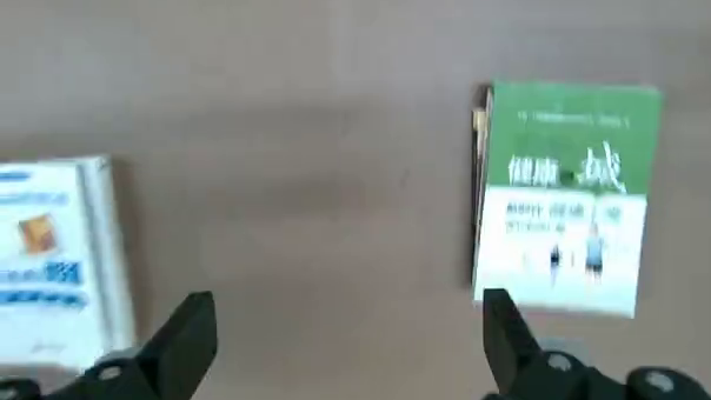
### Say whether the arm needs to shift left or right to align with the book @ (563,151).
right

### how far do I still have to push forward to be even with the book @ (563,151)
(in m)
0.318 metres

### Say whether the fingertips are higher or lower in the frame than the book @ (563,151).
lower

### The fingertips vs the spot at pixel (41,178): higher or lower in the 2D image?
lower

